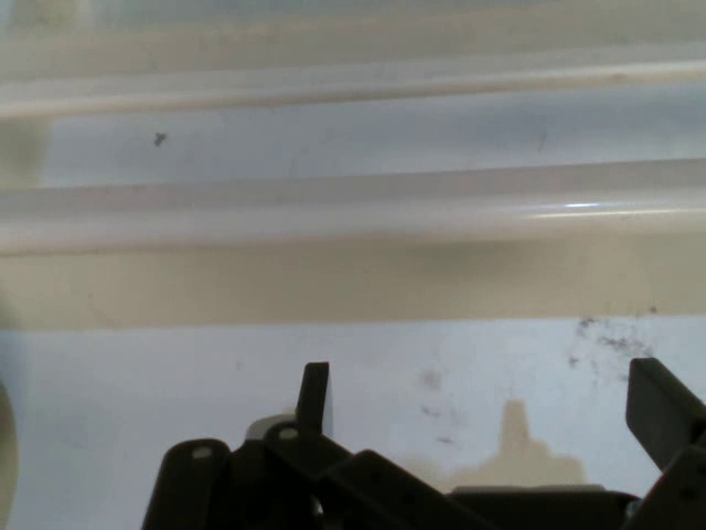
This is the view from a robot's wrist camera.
the point at [339, 297] depth estimate = 30.6 cm
the point at [65, 463] depth from viewpoint = 30.2 cm
the point at [670, 145] depth value = 30.4 cm
